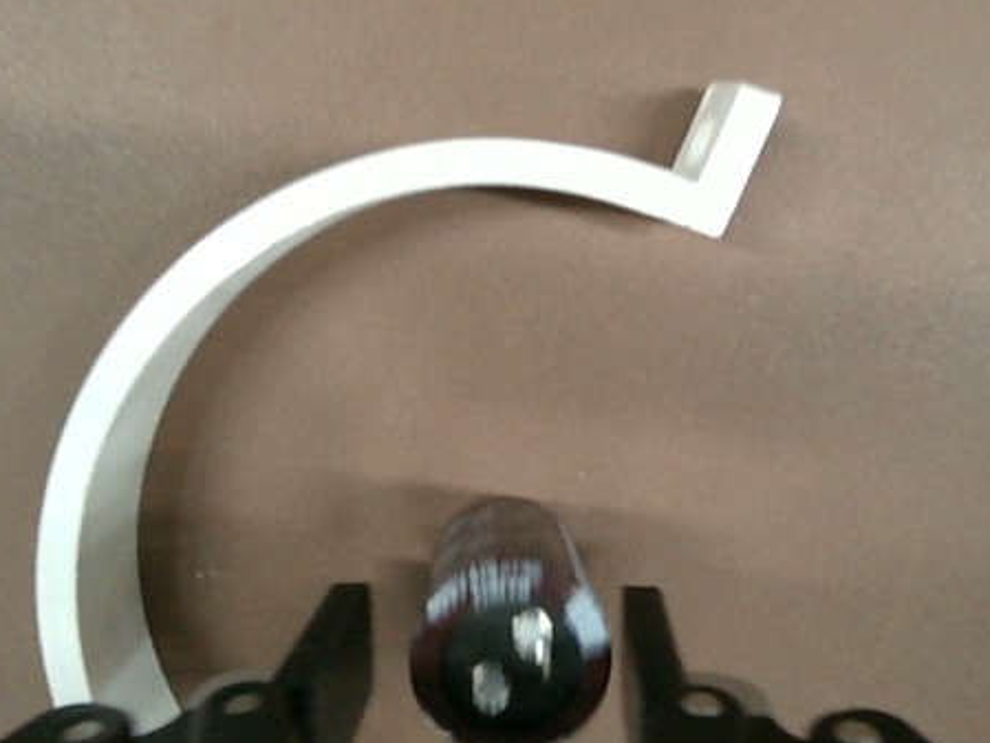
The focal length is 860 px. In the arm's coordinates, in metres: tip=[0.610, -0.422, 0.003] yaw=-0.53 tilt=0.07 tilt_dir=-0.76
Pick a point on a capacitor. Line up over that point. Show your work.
Capacitor: pixel (508, 622)
Spot straight below the gripper: (493, 663)
Error right in the picture ≈ 0.003 m
Error up in the picture ≈ 0.025 m
Picture right, in the arm's axes = (cos(yaw), sin(yaw)) = (cos(-0.53), sin(-0.53)) = (0.863, -0.506)
Picture up, in the arm's axes = (-sin(yaw), cos(yaw)) = (0.506, 0.863)
Move = error right × picture right + error up × picture up = 0.003 × (0.863, -0.506) + 0.025 × (0.506, 0.863) = (0.015, 0.020) m
Target = tip + move = (0.610, -0.422) + (0.015, 0.020) = (0.625, -0.402) m
Length of the move = √(0.015² + 0.020²) = 0.025 m
Already lined up (within 0.02 m)? 0.025 ≥ 0.02, so no
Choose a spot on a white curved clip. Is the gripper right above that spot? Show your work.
White curved clip: pixel (245, 248)
Spot straight below the gripper: (493, 663)
Error right in the picture ≈ -0.036 m
Error up in the picture ≈ 0.080 m
Picture right, in the arm's axes = (cos(yaw), sin(yaw)) = (cos(-0.53), sin(-0.53)) = (0.863, -0.506)
Picture up, in the arm's axes = (-sin(yaw), cos(yaw)) = (0.506, 0.863)
Move = error right × picture right + error up × picture up = -0.036 × (0.863, -0.506) + 0.080 × (0.506, 0.863) = (0.009, 0.087) m
Target = tip + move = (0.610, -0.422) + (0.009, 0.087) = (0.619, -0.335) m
Length of the move = √(0.009² + 0.087²) = 0.087 m
Lined up (within 0.02 m)? 0.087 ≥ 0.02, so no
